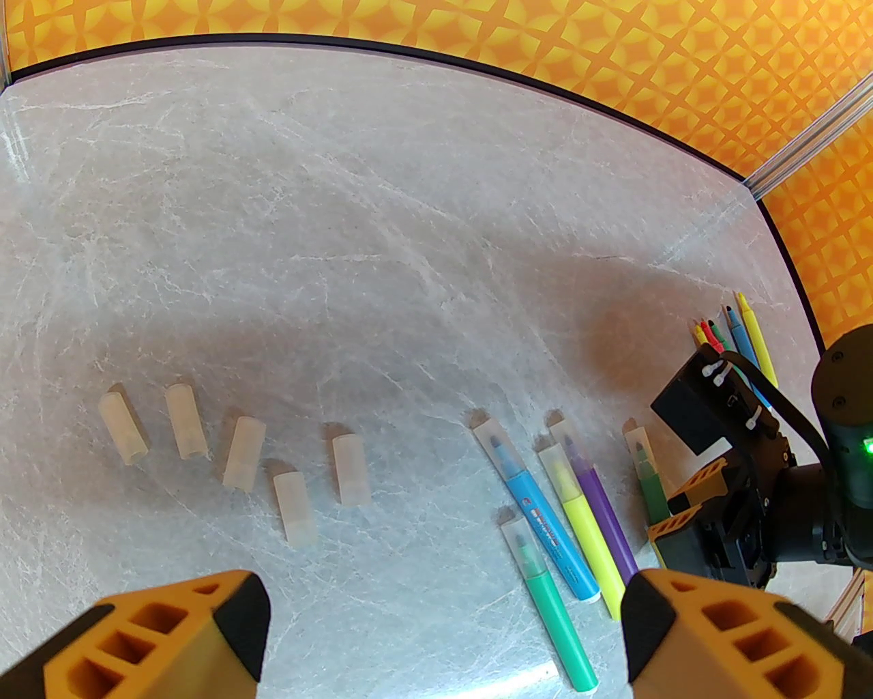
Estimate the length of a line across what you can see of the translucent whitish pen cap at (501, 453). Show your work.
Actual size ≈ 3.5 cm
Endpoints: (484, 423), (514, 475)
Size in pixels = √((514 − 484)² + (475 − 423)²) = 60 px
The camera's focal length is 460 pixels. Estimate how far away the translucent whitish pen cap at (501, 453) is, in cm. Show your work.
Distance = focal length × actual size / size in pixels = 460 × 3.5 / 60 = 26.8 cm
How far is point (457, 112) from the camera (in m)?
0.371
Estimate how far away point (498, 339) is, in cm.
29.5
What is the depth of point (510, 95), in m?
0.415
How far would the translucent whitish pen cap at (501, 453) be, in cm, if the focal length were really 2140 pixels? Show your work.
Distance = focal length × actual size / size in pixels = 2140 × 3.5 / 60 = 124.8 cm
